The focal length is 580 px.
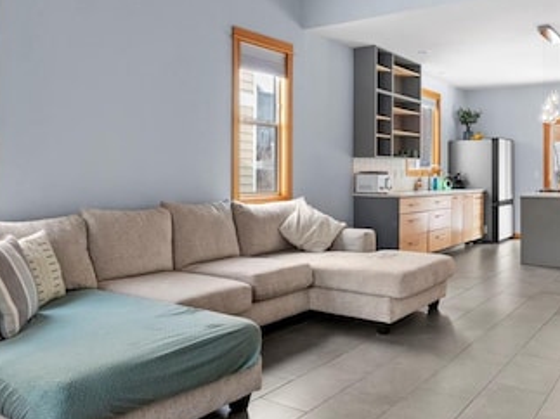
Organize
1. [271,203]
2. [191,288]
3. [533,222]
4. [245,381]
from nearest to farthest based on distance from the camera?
[245,381] → [191,288] → [271,203] → [533,222]

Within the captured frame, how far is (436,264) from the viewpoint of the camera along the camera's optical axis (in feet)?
14.8

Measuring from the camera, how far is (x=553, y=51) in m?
6.86

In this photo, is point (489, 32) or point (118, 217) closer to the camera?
point (118, 217)

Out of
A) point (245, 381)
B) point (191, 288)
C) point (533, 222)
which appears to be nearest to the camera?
point (245, 381)

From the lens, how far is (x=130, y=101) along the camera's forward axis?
14.0 ft

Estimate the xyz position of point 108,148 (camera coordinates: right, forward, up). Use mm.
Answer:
(-1218, 4121, 444)

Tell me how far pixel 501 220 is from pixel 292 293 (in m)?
6.23

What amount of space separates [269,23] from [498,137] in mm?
5829

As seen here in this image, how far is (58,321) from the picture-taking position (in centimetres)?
270

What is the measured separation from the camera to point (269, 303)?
156 inches

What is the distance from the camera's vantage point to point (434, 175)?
9.12 metres

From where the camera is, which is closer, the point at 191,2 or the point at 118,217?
the point at 118,217

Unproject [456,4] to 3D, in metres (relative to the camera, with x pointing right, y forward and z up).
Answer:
(1.57, 4.98, 1.83)

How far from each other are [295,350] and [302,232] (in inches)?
53.5

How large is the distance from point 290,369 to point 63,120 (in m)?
2.16

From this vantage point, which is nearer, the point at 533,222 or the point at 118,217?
the point at 118,217

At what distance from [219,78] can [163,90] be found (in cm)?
67

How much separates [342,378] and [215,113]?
2.63 meters

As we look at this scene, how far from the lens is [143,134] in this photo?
14.4 feet

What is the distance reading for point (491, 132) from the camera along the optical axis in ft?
33.2

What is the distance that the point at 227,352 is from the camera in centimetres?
261

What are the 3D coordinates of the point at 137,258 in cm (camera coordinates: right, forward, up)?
(-93, 387, -32)
